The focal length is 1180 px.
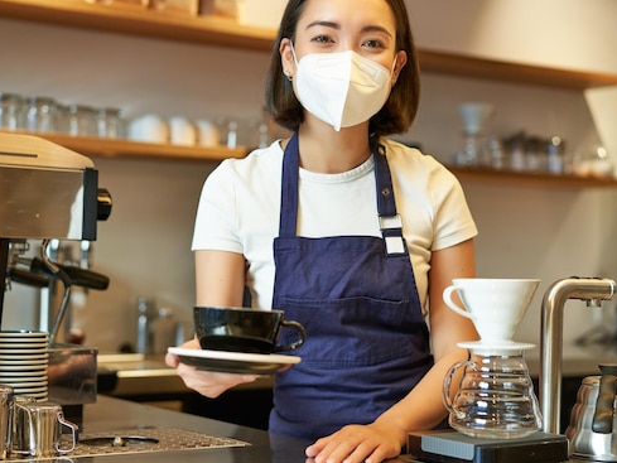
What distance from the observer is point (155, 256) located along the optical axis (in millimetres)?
4313

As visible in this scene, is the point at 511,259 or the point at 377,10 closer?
the point at 377,10

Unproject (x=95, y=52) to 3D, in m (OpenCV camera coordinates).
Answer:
(-0.76, -0.64, 4.15)

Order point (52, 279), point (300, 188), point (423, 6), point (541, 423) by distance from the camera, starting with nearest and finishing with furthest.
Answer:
1. point (541, 423)
2. point (300, 188)
3. point (52, 279)
4. point (423, 6)

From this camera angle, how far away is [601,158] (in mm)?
5232

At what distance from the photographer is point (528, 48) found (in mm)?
5314

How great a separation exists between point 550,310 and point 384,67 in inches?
23.0

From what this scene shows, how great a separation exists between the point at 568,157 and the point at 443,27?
80 centimetres

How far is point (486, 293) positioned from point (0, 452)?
75cm

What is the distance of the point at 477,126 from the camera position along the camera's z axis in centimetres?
494

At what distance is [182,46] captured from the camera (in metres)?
4.34

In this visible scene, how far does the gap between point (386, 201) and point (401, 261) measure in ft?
0.40

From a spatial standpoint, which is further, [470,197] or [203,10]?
[470,197]

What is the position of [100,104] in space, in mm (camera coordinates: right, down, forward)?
(-738, -452, 4155)

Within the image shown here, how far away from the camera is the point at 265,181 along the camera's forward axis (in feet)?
7.38

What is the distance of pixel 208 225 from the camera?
7.23ft

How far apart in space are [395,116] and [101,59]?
210cm

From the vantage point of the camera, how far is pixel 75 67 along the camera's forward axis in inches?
162

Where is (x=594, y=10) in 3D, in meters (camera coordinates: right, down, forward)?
(1.35, -1.04, 5.54)

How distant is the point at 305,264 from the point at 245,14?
8.01 ft

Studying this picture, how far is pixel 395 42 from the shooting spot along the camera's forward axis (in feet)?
7.23

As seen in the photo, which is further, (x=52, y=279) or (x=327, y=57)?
(x=52, y=279)

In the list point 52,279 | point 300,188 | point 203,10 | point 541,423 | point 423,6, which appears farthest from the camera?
point 423,6
